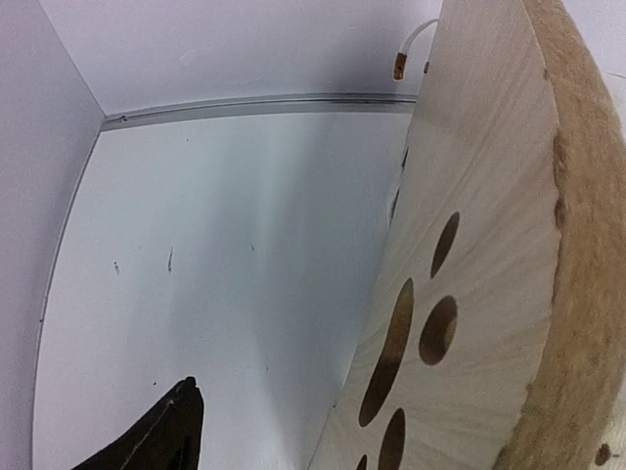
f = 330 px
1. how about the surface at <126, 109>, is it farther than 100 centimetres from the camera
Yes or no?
no
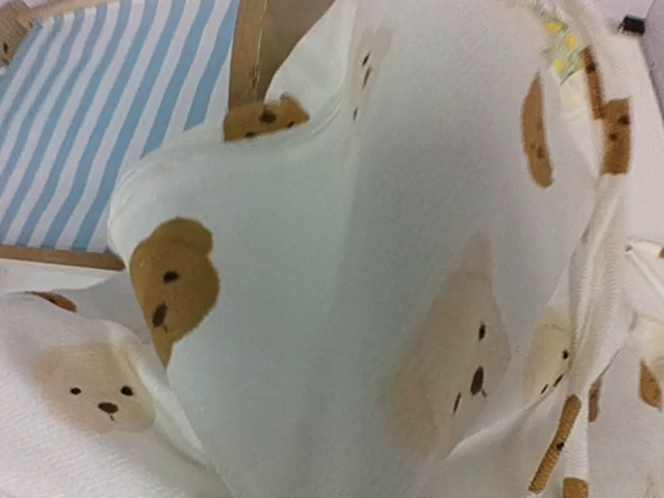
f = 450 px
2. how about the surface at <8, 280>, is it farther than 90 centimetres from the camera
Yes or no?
no
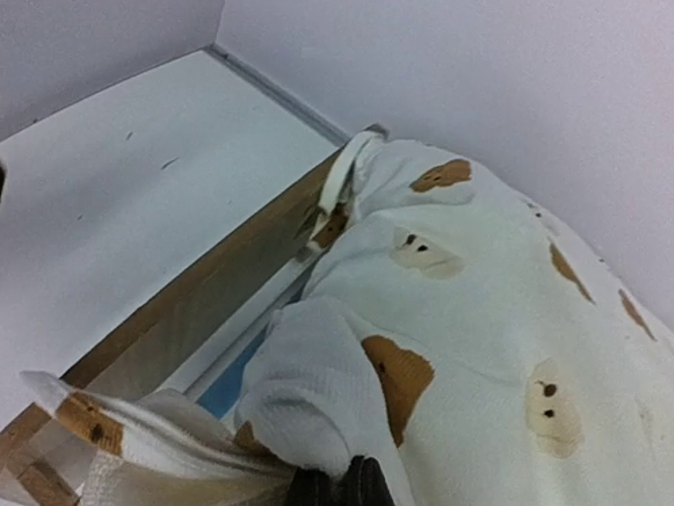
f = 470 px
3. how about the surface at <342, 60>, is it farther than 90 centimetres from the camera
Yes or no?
no
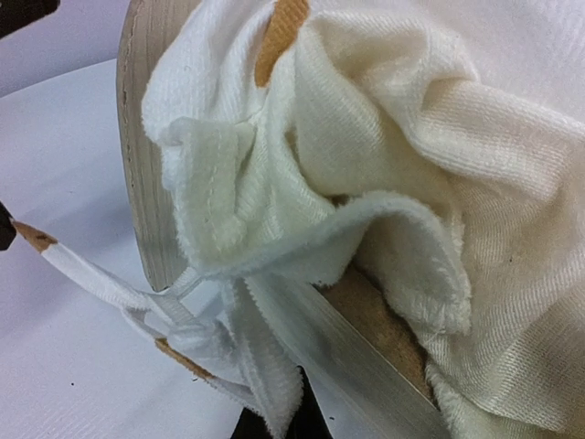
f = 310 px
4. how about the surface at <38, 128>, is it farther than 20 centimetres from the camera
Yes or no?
yes
